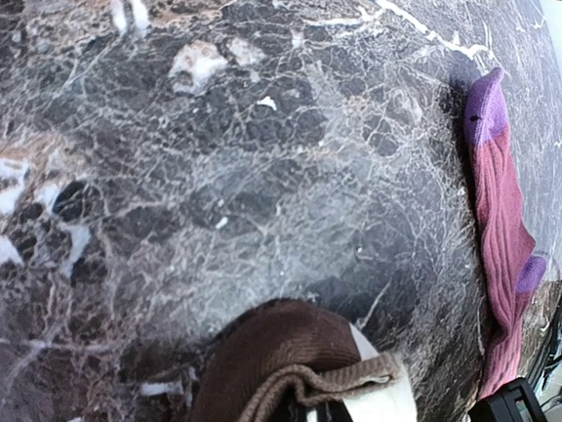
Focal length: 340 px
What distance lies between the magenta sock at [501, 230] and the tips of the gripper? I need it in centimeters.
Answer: About 15.7 cm straight-line.
